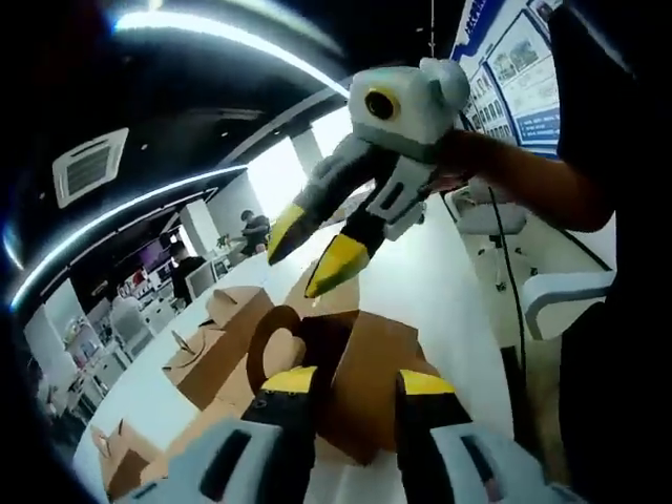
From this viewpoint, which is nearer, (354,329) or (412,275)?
(354,329)

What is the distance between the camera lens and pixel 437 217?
0.549 m

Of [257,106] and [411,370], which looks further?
[257,106]

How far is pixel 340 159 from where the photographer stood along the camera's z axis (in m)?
0.166

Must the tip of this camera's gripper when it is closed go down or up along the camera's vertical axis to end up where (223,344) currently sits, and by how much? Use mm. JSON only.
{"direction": "down", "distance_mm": 38}

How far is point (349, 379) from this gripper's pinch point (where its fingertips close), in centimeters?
2.0

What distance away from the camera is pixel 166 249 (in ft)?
7.345

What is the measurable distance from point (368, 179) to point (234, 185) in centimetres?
596.4

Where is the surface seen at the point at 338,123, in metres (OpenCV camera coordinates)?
(-0.271, -3.001, 3.808)

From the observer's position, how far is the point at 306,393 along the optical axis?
0.084 meters

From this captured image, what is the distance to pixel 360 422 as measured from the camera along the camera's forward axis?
8.6 cm

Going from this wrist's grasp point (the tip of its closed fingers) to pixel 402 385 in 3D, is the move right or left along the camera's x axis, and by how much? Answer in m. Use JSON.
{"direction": "right", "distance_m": 0.027}

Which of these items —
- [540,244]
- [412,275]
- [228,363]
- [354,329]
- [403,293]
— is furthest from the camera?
[540,244]

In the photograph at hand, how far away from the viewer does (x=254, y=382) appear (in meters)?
0.107

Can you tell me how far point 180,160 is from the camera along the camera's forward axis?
2581 millimetres

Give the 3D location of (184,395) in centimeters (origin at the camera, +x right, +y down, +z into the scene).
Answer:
(-17.7, 13.3, 15.3)

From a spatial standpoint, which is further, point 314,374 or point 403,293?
point 403,293

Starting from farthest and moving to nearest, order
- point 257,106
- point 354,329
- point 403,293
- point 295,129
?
point 295,129 > point 257,106 > point 403,293 > point 354,329

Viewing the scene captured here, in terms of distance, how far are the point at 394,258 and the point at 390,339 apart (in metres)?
0.306

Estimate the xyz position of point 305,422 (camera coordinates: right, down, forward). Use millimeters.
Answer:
(-17, 55, 64)

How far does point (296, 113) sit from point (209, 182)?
9.473 feet

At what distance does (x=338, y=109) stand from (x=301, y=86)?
1.261 meters

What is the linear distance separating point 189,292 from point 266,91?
9.648 feet

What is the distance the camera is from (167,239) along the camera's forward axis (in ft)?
7.515

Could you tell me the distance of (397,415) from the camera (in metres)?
0.085

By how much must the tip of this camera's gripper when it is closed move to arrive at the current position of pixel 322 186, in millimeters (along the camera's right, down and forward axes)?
(-20, -115, 37)

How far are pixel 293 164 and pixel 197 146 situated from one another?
87.11 inches
